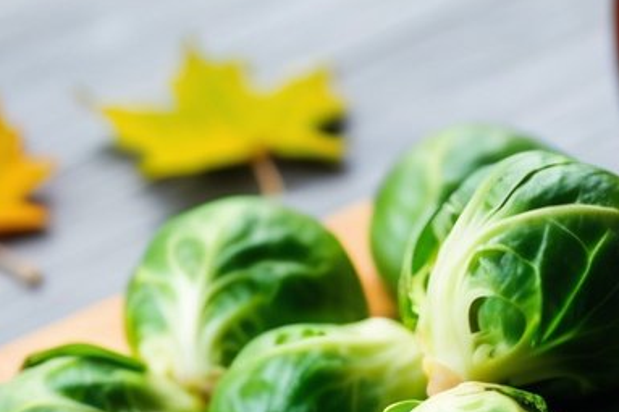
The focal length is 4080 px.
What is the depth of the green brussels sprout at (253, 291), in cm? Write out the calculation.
Endpoints: (125, 339), (334, 235)
Actual span ~ 3.9 cm
Span in pixels = sqrt((334 - 125)**2 + (339 - 235)**2) = 233 px
Distance = focal length * actual span / span in pixels = 4080 * 3.9 / 233 = 68.3 cm
